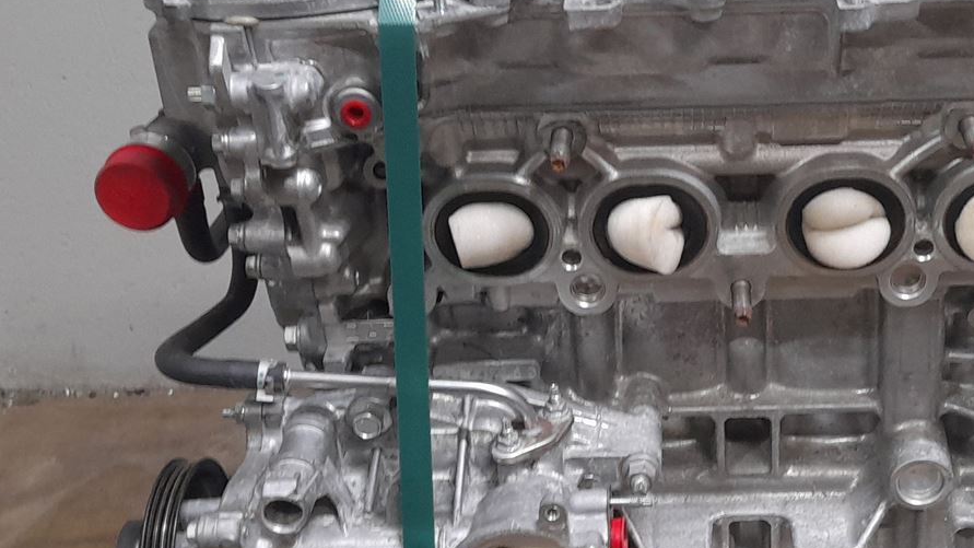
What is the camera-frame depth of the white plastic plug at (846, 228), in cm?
79.5
